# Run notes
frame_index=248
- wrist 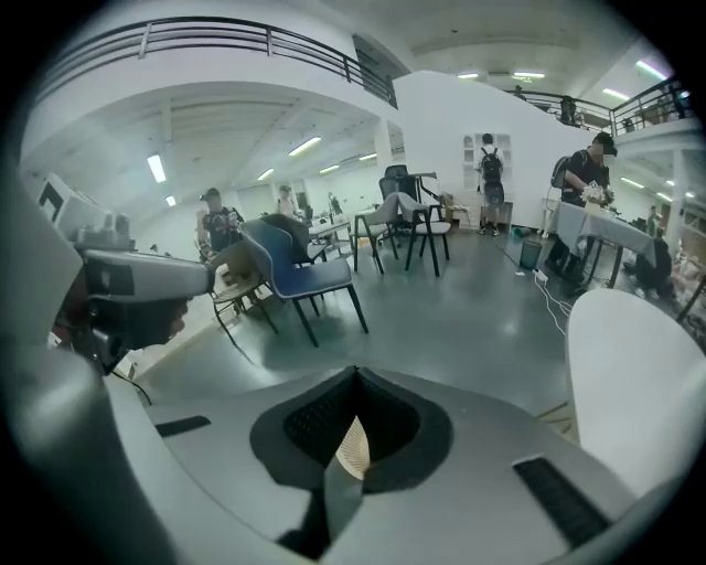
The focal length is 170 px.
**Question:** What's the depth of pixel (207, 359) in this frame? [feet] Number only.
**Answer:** 3.5

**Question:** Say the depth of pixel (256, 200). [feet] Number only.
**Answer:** 15.3

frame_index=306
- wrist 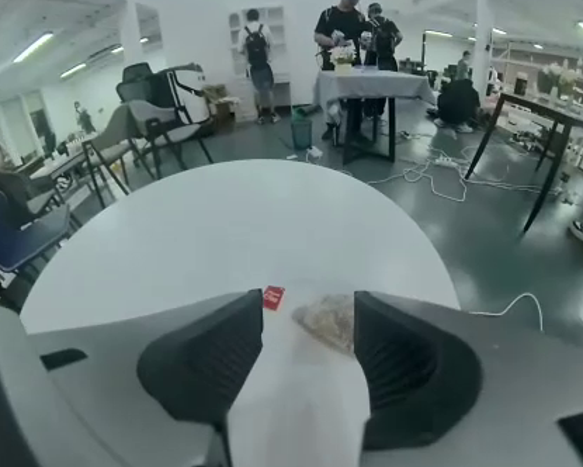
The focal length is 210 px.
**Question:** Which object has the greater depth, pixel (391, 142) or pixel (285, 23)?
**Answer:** pixel (285, 23)

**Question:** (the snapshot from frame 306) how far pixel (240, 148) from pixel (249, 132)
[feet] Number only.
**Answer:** 2.0

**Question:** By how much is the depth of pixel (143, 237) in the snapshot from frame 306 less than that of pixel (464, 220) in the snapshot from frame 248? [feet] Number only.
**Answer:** 8.7

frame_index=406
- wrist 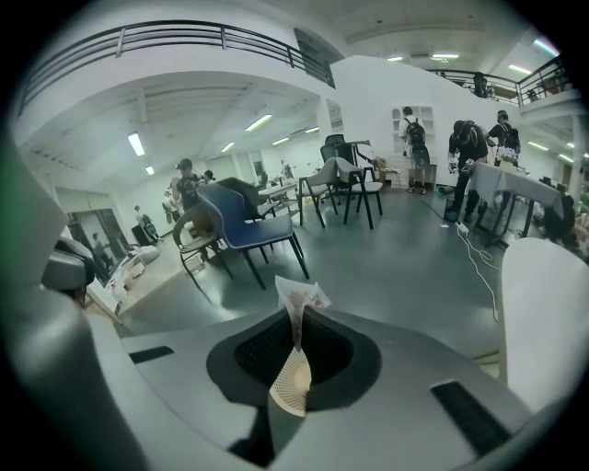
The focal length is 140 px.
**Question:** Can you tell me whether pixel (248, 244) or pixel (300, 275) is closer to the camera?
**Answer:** pixel (248, 244)

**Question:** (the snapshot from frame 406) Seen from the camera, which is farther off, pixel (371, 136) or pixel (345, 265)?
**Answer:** pixel (371, 136)

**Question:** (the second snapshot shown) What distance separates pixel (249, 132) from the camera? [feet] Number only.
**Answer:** 9.2

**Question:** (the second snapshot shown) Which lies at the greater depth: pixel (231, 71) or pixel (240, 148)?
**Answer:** pixel (231, 71)

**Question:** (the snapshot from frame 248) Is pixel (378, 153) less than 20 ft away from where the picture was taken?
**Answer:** yes

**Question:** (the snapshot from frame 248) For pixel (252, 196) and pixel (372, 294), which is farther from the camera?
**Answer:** pixel (252, 196)

